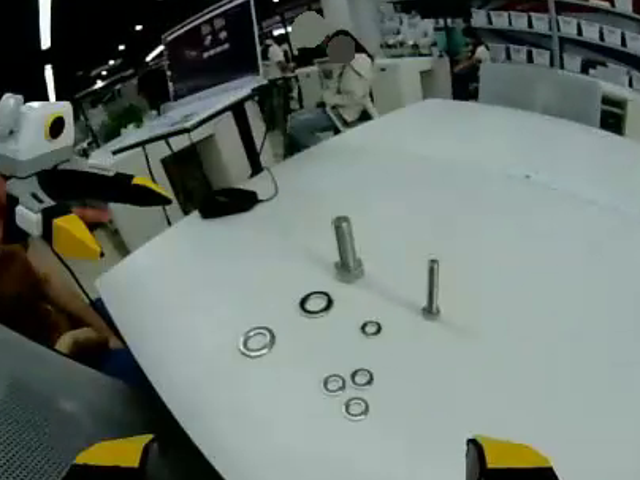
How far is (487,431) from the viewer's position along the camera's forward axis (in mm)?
187

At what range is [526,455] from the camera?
70 mm

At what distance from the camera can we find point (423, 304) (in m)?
0.302

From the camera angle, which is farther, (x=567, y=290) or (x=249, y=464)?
(x=567, y=290)

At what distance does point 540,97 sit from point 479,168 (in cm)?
69.5

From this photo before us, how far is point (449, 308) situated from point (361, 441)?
0.149m

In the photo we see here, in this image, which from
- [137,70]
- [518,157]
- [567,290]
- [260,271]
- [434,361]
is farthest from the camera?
[137,70]

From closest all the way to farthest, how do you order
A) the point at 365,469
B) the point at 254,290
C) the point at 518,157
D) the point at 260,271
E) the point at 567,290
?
the point at 365,469 < the point at 567,290 < the point at 254,290 < the point at 260,271 < the point at 518,157

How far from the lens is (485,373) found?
0.227m

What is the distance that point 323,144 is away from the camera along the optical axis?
0.790 metres

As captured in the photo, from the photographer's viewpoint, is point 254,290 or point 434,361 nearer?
point 434,361

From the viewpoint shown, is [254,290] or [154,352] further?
[254,290]

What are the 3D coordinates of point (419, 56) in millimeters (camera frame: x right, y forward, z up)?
(1128, 3265, 2097)

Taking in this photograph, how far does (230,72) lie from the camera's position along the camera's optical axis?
28.22 inches

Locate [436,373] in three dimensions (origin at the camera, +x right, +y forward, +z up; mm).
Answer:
(94, 238, -101)

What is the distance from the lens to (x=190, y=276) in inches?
16.71

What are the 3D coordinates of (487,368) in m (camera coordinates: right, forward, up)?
(0.136, 0.230, -0.096)

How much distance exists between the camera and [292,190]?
588 mm

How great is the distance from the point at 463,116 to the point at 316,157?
47.6cm

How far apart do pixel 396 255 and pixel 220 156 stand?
6.950 feet

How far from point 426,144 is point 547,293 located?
1.537ft

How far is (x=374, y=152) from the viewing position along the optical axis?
677 millimetres

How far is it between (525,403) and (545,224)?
27.3 cm
